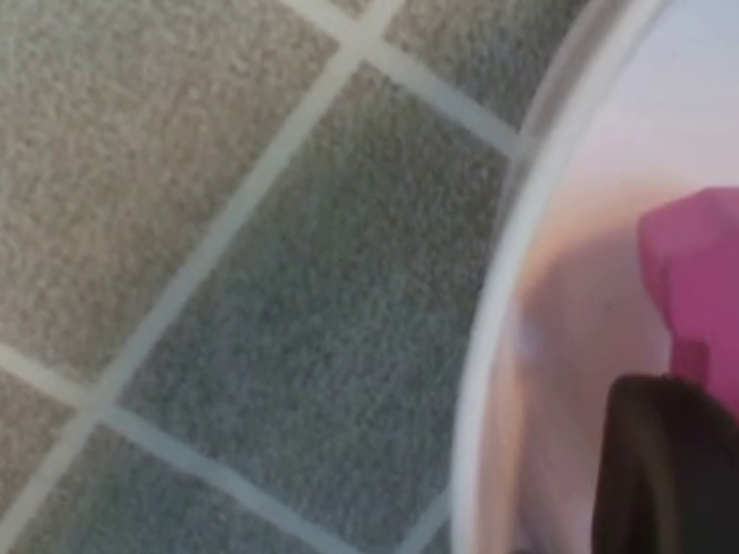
Prompt: In terms of distance from the camera, does point (650, 237) exceed point (247, 495)?
Response: no

Prompt: what is distance between point (330, 74) and point (347, 210)
[cm]
Response: The Euclidean distance from point (330, 74) to point (347, 210) measures 1.4 cm.

Prompt: distance camera point (239, 178)
[cm]
Response: The distance from the camera to point (239, 178) is 11.8 cm.

Prompt: What is the direct line distance between point (216, 316) and point (247, 495) in cm?
Response: Taking depth into account, point (216, 316) and point (247, 495) are 2.0 cm apart.

Prompt: Tell me how far into the scene point (216, 316) sits, measured from the camera. [cm]
Response: In camera coordinates, point (216, 316) has a depth of 12.3 cm.

